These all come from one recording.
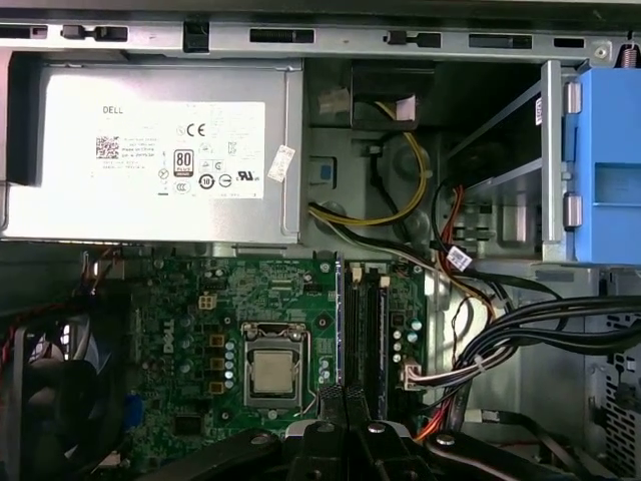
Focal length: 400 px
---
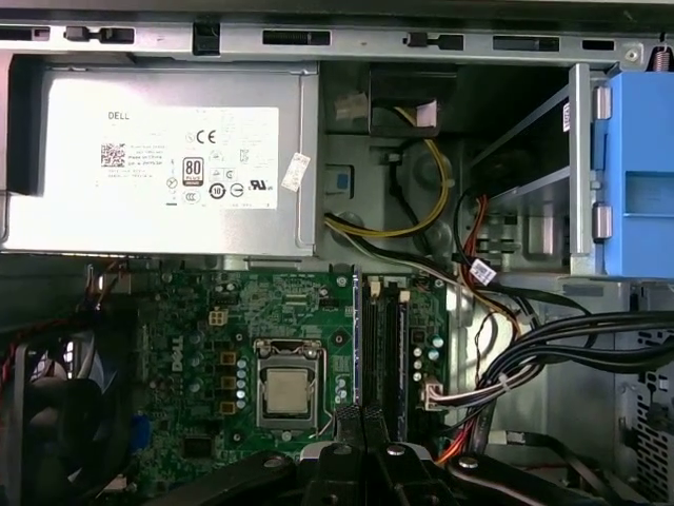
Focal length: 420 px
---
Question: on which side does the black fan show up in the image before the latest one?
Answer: left

